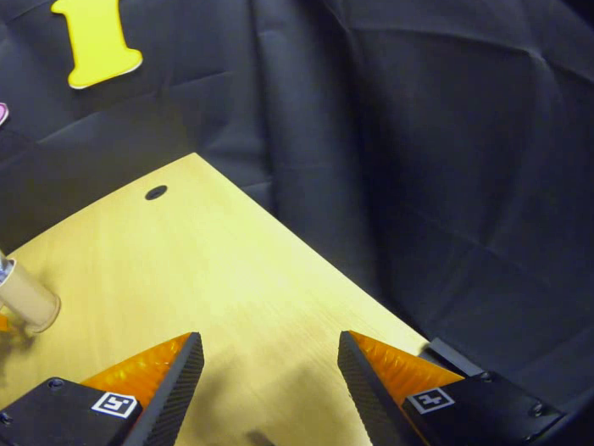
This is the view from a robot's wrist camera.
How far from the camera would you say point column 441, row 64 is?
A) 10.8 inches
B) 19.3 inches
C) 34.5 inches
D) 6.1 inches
A
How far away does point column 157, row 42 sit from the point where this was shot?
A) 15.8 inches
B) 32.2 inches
A
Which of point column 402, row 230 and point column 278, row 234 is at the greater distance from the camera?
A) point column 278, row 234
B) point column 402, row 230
B
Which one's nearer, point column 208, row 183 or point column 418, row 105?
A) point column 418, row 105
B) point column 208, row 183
A
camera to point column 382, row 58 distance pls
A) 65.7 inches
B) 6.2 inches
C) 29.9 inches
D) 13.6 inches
D
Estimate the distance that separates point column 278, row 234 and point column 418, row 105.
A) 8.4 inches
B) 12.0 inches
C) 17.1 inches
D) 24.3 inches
B
